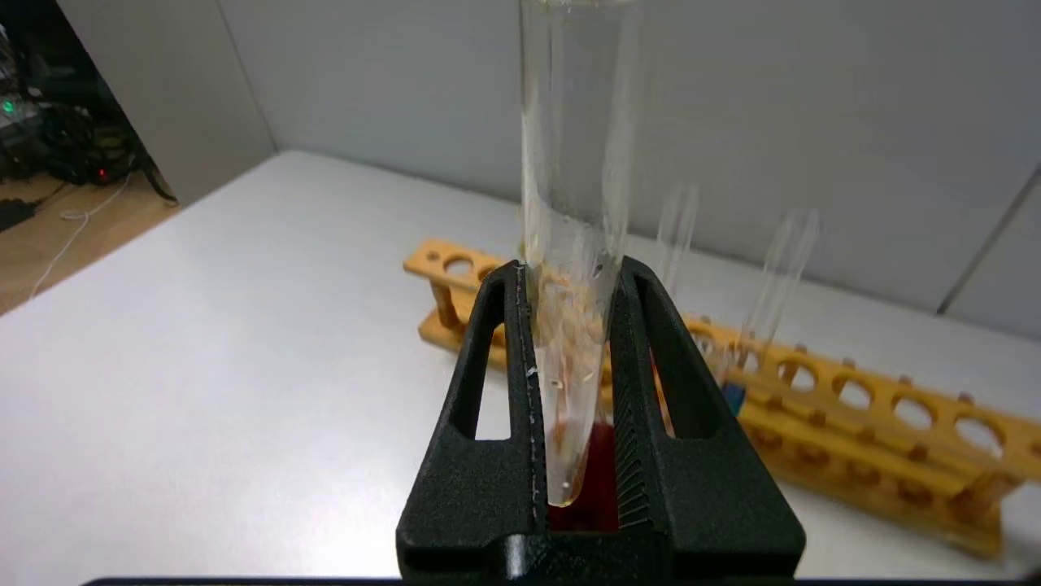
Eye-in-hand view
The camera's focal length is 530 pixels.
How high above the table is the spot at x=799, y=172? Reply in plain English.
Relative to the table, the height of the spot at x=799, y=172 is 105 mm.
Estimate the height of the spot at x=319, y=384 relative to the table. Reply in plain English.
The spot at x=319, y=384 is 0 mm above the table.
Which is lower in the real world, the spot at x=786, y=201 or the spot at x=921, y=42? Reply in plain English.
Of the spot at x=786, y=201 and the spot at x=921, y=42, the spot at x=786, y=201 is lower.
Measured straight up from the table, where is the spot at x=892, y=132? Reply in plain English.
Measured up from the table, the spot at x=892, y=132 is at 151 mm.
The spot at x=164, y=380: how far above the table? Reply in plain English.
Measured up from the table, the spot at x=164, y=380 is at 0 mm.
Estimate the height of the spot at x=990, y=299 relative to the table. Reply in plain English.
Relative to the table, the height of the spot at x=990, y=299 is 30 mm.
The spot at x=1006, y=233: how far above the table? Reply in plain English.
Relative to the table, the height of the spot at x=1006, y=233 is 89 mm.
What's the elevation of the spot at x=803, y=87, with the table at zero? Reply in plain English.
The spot at x=803, y=87 is 173 mm above the table.
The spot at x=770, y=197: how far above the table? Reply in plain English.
The spot at x=770, y=197 is 77 mm above the table.
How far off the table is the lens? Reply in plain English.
The lens's height over the table is 329 mm.
